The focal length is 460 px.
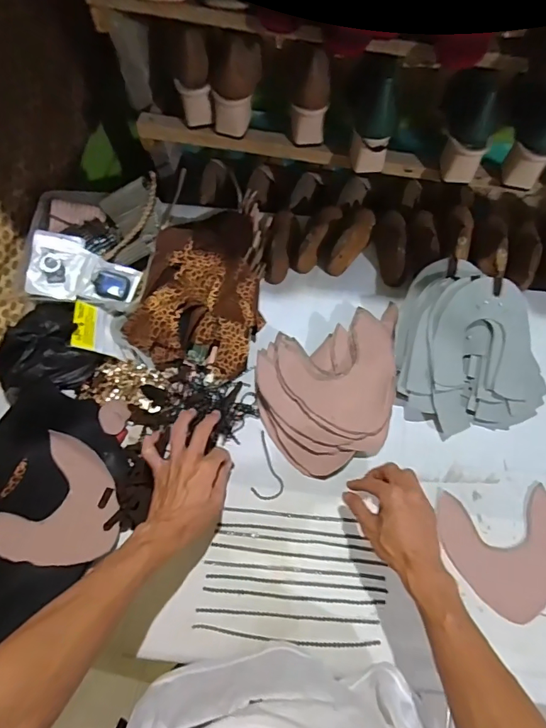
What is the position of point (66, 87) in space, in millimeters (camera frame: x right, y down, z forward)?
(-381, -510, 845)

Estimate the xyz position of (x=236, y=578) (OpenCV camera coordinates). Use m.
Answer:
(-0.049, 0.286, 0.613)

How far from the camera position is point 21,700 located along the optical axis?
0.33 metres

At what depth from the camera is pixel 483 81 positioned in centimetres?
58.8

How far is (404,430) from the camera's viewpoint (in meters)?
0.66

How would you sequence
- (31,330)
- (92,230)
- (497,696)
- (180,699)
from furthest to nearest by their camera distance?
(92,230)
(31,330)
(180,699)
(497,696)

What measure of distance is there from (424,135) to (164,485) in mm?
909

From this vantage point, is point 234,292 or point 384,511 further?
point 234,292

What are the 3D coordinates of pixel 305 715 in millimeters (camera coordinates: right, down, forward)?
(27, 293, 381)

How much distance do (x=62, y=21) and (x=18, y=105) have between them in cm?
16.6

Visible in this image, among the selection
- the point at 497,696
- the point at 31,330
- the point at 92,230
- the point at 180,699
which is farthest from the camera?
the point at 92,230

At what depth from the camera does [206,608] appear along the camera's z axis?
596mm

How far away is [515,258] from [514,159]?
14.7 cm

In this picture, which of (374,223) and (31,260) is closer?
(31,260)

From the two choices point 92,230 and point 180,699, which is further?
point 92,230

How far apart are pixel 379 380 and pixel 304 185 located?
16.65 inches

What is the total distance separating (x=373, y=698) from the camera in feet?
1.61

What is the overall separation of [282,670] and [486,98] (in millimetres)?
727

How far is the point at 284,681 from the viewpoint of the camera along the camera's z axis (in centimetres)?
46.5

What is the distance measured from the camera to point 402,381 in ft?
2.17

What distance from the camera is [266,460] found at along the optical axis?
2.176 ft

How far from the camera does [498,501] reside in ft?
2.10

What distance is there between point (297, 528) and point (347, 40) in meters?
0.60
